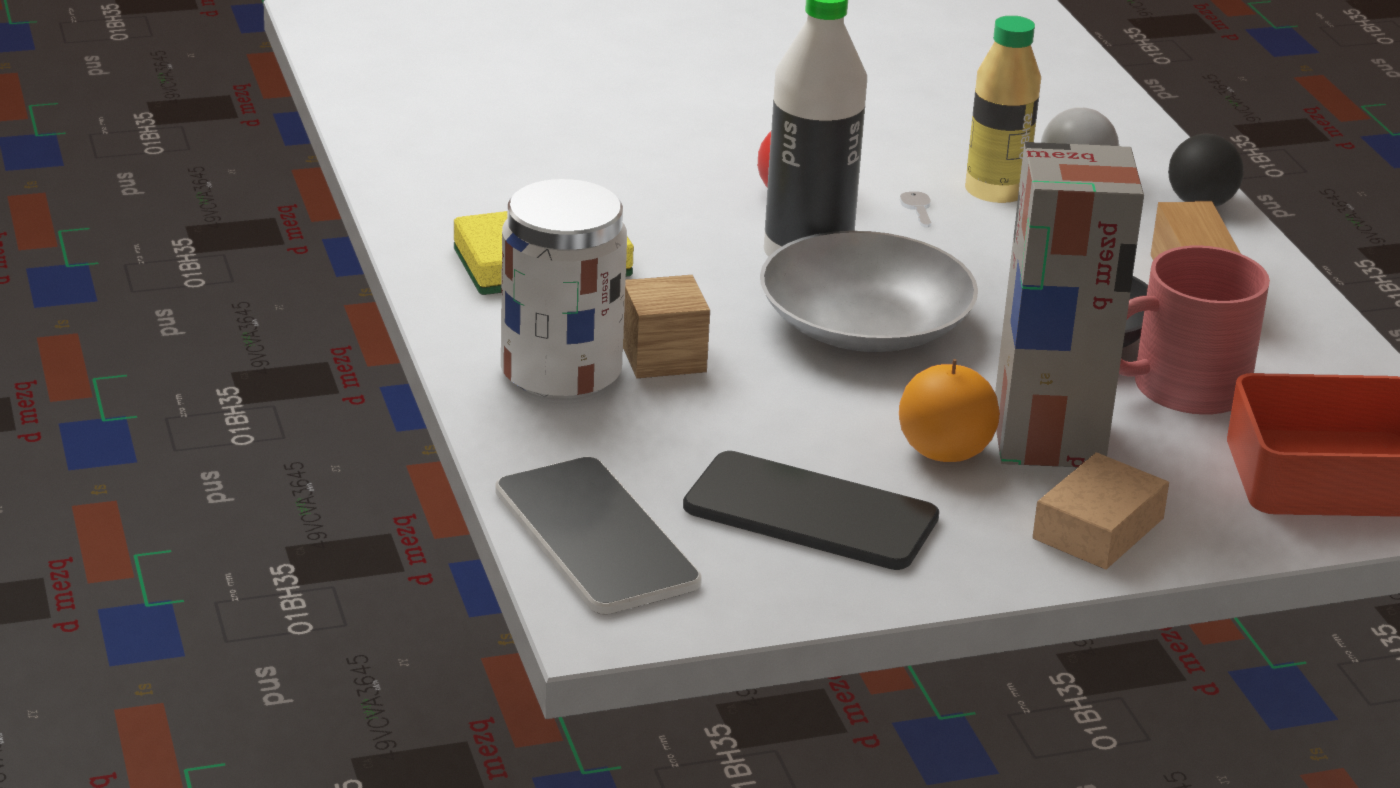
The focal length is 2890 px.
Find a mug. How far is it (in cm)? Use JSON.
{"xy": [1198, 328], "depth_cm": 192.2}
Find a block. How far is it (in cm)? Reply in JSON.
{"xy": [666, 326], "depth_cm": 194.4}
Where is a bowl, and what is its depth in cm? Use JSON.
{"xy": [868, 289], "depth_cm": 207.2}
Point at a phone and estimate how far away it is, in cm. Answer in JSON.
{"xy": [597, 535], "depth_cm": 178.3}
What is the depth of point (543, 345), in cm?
190.7
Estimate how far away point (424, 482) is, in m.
3.29
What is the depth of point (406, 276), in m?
2.06
